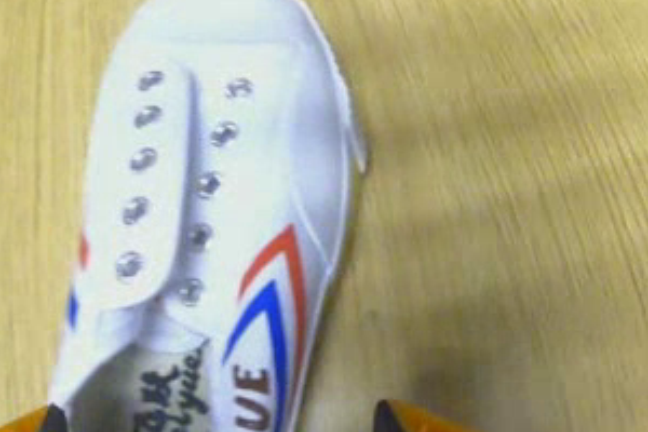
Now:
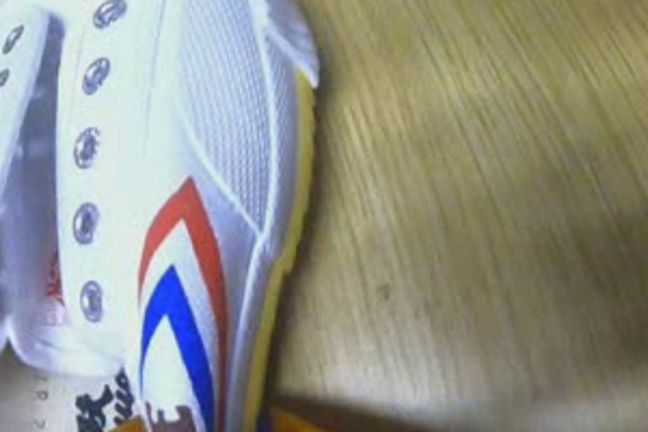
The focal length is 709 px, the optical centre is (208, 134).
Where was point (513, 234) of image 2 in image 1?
[468, 287]
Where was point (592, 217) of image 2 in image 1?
[527, 281]
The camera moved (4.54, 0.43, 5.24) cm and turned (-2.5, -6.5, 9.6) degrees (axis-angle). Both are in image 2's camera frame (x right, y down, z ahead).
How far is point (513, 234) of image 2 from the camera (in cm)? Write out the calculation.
In image 1: (468, 287)
Lens distortion: too large to triangulate
Depth ≈ 15.5 cm
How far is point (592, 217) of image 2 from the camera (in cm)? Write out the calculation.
In image 1: (527, 281)
Lens distortion: too large to triangulate
Depth ≈ 14.9 cm
